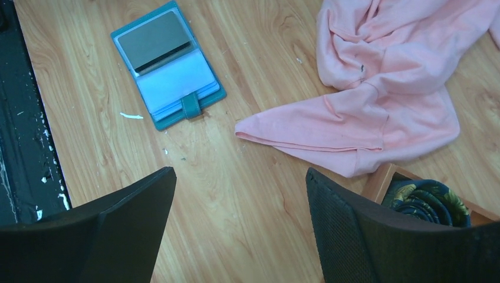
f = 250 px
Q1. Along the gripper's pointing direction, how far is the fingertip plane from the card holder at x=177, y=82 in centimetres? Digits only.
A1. 19.2

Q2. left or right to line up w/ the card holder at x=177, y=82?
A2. left

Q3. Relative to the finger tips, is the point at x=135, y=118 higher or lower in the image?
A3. higher

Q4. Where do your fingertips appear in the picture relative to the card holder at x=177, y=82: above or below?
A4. below

